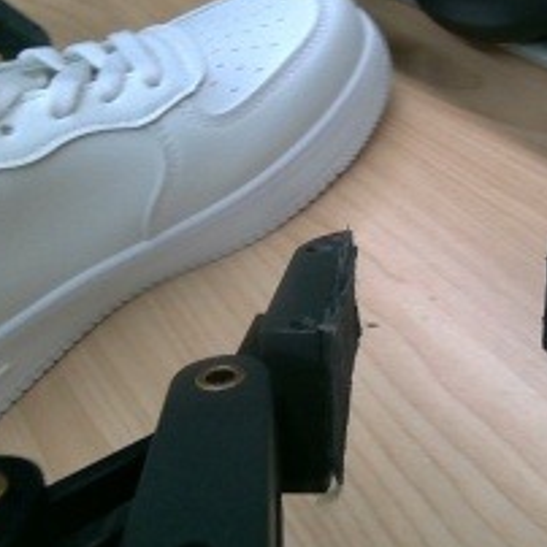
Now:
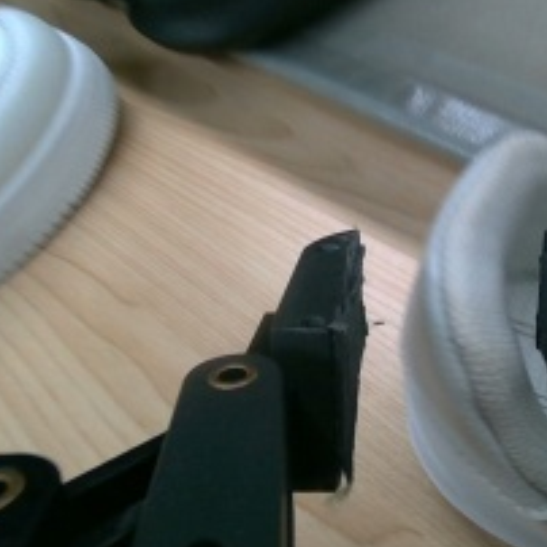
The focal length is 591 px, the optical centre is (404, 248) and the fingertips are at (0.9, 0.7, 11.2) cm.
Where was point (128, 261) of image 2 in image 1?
[394, 236]
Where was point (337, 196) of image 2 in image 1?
out of view
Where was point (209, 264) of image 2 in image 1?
[485, 251]
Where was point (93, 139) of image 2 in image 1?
[369, 112]
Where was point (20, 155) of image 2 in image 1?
[312, 115]
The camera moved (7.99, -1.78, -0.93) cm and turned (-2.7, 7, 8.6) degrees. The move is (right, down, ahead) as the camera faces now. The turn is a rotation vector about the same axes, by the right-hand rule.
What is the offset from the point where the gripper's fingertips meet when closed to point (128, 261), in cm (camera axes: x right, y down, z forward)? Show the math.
Same point in image 1: (394, 236)
Lens distortion: small
Corrected for the turn = (394, 236) rotated by (2.7, -7, -8.6) degrees = (318, 215)
Parallax in x = 318 − 128 = 190 px
Pixels from centre = 318 − 404 = -86 px
Depth = (focal length × move right − pixels from centre × move ahead) / parallax = (591 × 7.99 − (-86) × (-0.93)) / 190 = (4722.09 − 79.98) / 190 = 4642.11 / 190 = 24.4 cm
Right of the camera = (x − centre x) × depth / focal length = (128 − 404) × 24.4 / 591 = -11.4 cm
Down from the camera = (y − centre y) × depth / focal length = (261 − 248) × 24.4 / 591 = 0.5 cm
Offset = (right, down, depth) − fingertips = (-11.4, 0.5, 24.4) − (0.9, 0.7, 11.2) = (-12.3, -0.2, 13.2) cm
Between the fingers? no
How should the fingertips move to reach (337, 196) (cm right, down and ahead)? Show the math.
Same point in image 1: out of view, so can't triangulate
Depth by eye ≈ 23.6 cm
Right of the camera = (x − centre x) × depth / focal length = (337 − 404) × 23.6 / 591 = -2.7 cm
Down from the camera = (y − centre y) × depth / focal length = (196 − 248) × 23.6 / 591 = -2.1 cm
Offset = (right, down, depth) − fingertips = (-2.7, -2.1, 23.6) − (0.9, 0.7, 11.2) = (-3.6, -2.8, 12.4) cm
Between the fingers? no
